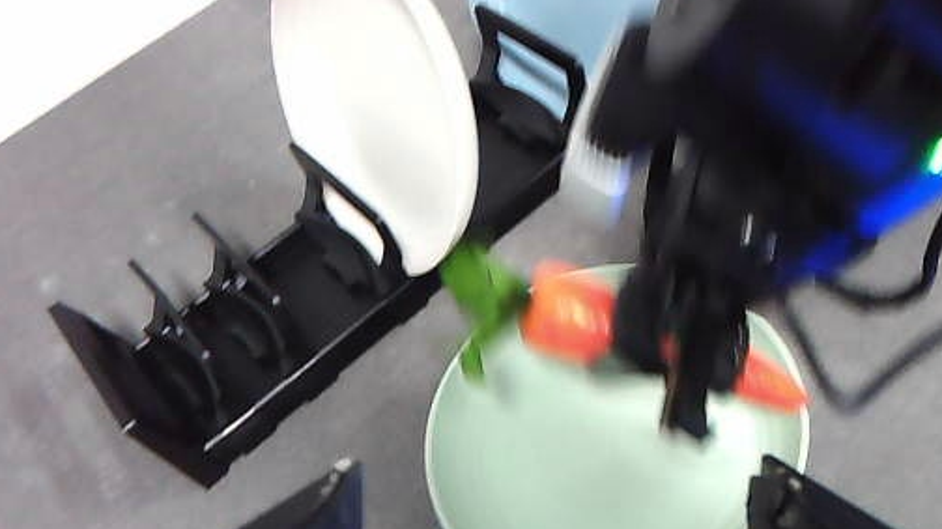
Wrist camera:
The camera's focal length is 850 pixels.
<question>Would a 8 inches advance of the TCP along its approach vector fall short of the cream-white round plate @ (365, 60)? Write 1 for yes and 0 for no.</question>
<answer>1</answer>
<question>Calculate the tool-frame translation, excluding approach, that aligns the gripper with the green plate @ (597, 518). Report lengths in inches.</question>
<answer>Right 0.8 inches, down 7.2 inches</answer>
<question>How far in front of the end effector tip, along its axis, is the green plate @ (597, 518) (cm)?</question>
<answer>26.1 centimetres</answer>
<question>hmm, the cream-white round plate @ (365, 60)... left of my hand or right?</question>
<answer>Left</answer>
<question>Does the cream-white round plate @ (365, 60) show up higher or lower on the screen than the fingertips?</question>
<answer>Higher</answer>
